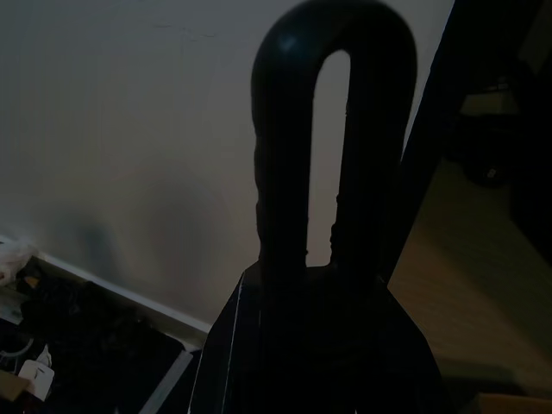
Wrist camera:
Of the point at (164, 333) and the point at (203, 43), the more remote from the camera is the point at (164, 333).
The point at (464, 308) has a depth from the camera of eighty-eight centimetres.
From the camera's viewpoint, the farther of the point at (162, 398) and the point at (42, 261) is the point at (42, 261).
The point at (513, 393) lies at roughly seventy-six centimetres from the camera.
